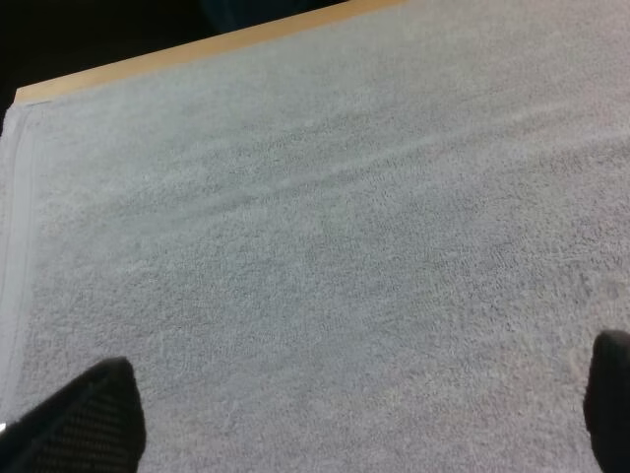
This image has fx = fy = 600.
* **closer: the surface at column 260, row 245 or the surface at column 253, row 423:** surface at column 253, row 423
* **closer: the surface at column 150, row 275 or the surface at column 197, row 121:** surface at column 150, row 275
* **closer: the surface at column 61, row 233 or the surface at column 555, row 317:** surface at column 555, row 317
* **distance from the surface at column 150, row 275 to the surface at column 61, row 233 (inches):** 4.2
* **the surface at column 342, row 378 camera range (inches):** 14.3
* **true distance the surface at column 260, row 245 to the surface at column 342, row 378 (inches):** 5.2
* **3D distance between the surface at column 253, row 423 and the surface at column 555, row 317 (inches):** 7.6
